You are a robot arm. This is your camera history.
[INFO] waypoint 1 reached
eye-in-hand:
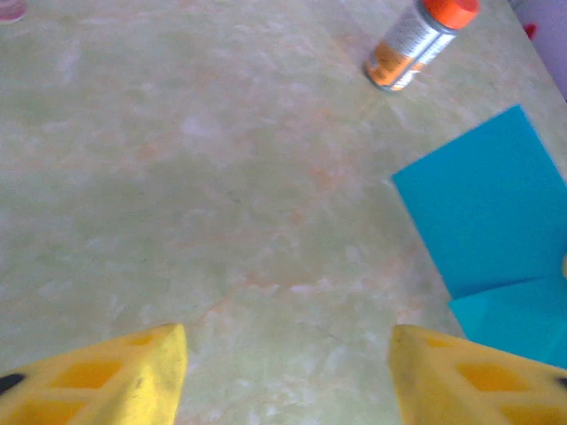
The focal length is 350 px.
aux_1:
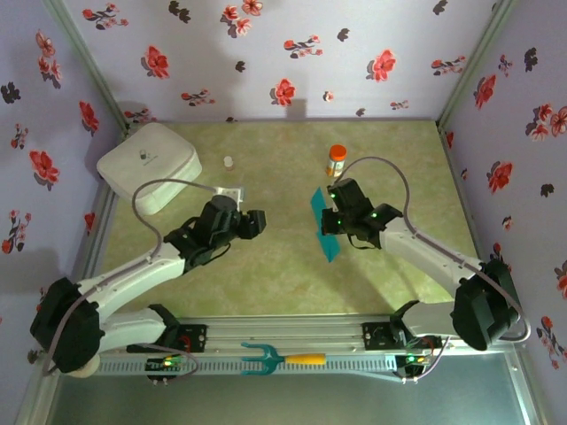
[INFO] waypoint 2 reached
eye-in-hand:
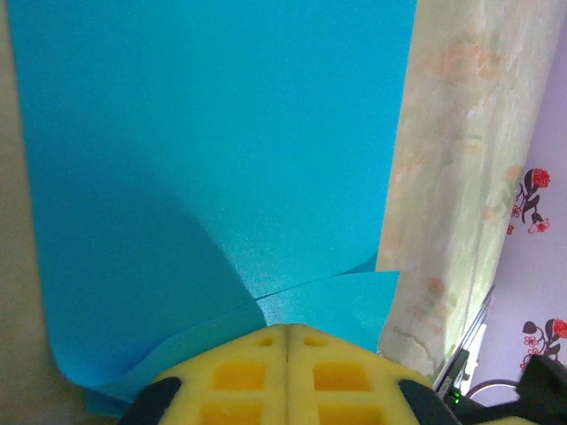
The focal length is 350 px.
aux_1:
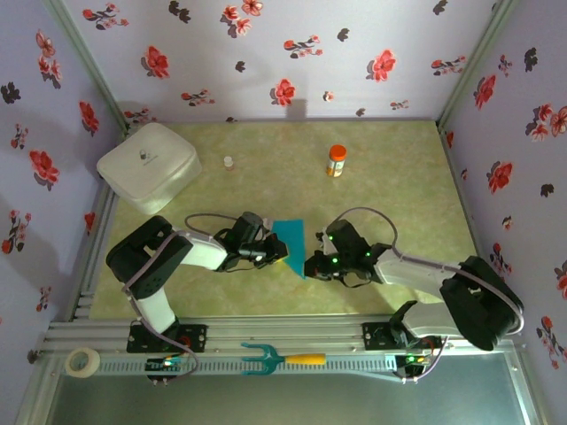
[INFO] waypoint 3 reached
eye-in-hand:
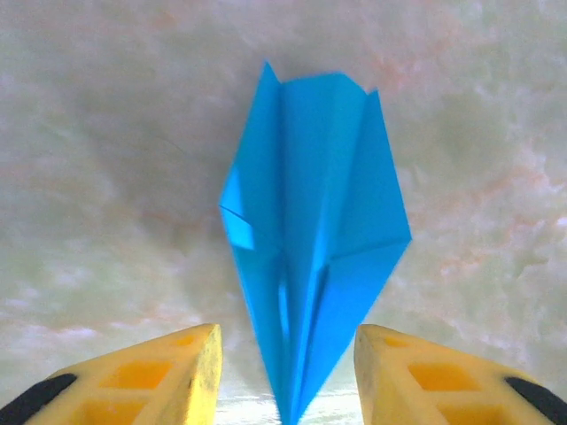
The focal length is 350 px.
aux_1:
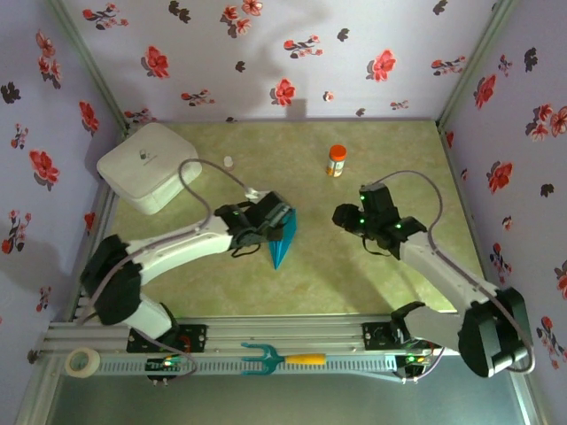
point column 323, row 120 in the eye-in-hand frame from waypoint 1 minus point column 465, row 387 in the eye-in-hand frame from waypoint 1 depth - 27.4 centimetres.
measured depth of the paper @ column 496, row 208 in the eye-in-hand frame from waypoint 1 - 24.0 centimetres.
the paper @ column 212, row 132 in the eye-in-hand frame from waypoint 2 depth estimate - 6.5 centimetres.
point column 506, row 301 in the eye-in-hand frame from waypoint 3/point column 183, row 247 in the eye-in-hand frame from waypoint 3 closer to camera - Point column 183, row 247 in the eye-in-hand frame from waypoint 3.
